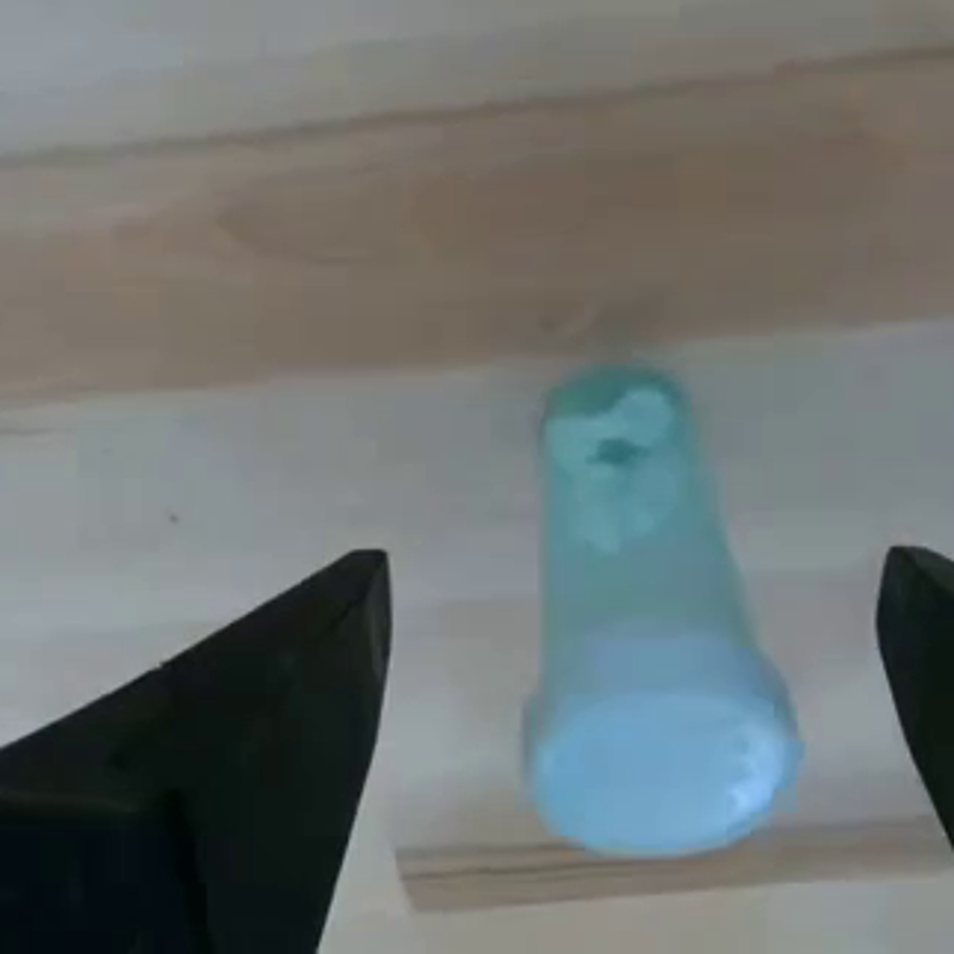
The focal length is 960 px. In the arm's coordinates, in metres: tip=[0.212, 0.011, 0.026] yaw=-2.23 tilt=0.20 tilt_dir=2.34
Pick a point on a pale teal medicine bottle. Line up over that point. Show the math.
Pale teal medicine bottle: at (660, 713)
Going straight down, the gripper lands at: (645, 586)
Offset right in the image ~ 0.000 m
Offset up in the image ~ 0.004 m
Image right, in the arm's axes = (cos(yaw), sin(yaw)) = (cos(-2.23), sin(-2.23)) = (-0.612, -0.790)
Image up, in the arm's axes = (-sin(yaw), cos(yaw)) = (0.790, -0.612)
Move = offset right * image right + offset up * image up = 0.000 * (-0.612, -0.790) + 0.004 * (0.790, -0.612) = (0.003, -0.002) m
Target = tip + move = (0.212, 0.011) + (0.003, -0.002) = (0.215, 0.009) m
Distance to move = sqrt(0.003**2 + (-0.002)**2) = 0.004 m
Lined up before the move (within 0.02 m)? 0.004 < 0.02, so yes
